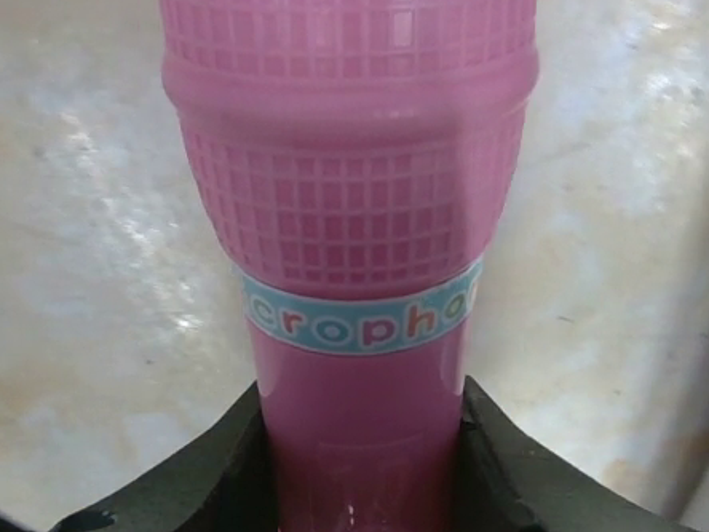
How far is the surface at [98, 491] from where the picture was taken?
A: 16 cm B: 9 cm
A
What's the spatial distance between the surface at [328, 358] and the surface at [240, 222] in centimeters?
2 cm.
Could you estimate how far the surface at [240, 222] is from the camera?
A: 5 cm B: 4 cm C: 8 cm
C
